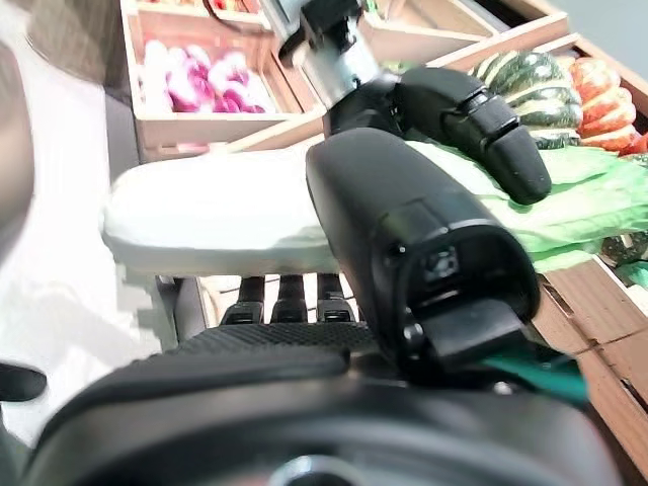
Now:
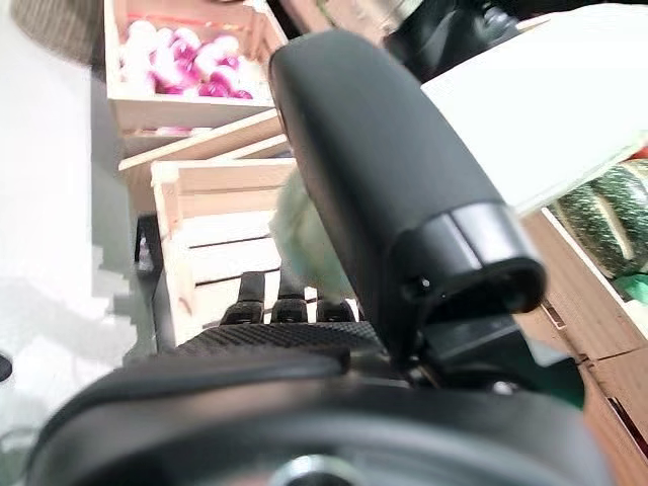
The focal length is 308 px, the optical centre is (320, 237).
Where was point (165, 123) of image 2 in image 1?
[185, 139]
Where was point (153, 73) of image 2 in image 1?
[170, 92]
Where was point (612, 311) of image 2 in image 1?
[616, 296]
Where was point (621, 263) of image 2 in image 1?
[622, 252]
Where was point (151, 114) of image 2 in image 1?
[173, 133]
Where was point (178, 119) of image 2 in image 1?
[197, 136]
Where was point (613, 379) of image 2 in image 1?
[622, 360]
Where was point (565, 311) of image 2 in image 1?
[574, 301]
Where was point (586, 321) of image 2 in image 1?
[593, 308]
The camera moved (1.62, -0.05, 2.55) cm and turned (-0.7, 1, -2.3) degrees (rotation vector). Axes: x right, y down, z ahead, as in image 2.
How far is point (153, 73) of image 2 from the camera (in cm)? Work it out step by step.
Same point in image 1: (170, 92)
Lens distortion: small
With the camera's turn undone = (170, 92) rotated by (0.7, -1, 2.3) degrees = (168, 80)
Parallax in x = 168 - 153 = 15 px
Pixels from centre = 168 - 320 = -152 px
Depth = (focal length * move right - pixels from centre * move ahead) / parallax = (308 * 1.62 - (-152) * 2.55) / 15 = (498.96 - (-387.6)) / 15 = 886.56 / 15 = 59.1 cm
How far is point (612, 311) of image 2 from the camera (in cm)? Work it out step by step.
Same point in image 1: (616, 296)
Lens distortion: small
With the camera's turn undone = (616, 296) rotated by (0.7, -1, 2.3) degrees = (603, 303)
Parallax in x = 603 - 612 = -9 px, too small to triangulate
Estimated depth: about 25.0 cm
